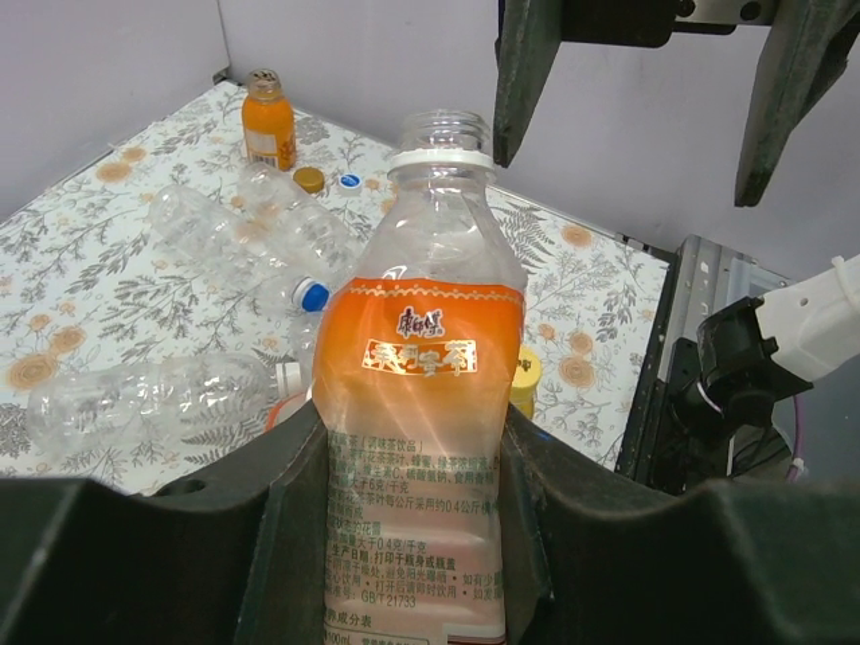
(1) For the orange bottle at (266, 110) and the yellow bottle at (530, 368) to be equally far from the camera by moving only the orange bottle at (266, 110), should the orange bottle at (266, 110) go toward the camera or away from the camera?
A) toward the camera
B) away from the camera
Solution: A) toward the camera
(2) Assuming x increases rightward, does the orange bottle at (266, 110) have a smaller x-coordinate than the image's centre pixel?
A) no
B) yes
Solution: B) yes
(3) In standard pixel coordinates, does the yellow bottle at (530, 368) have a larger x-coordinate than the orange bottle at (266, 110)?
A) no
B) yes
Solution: B) yes
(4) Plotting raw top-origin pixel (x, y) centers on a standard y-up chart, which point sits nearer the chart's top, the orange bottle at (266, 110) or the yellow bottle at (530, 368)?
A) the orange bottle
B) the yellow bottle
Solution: B) the yellow bottle
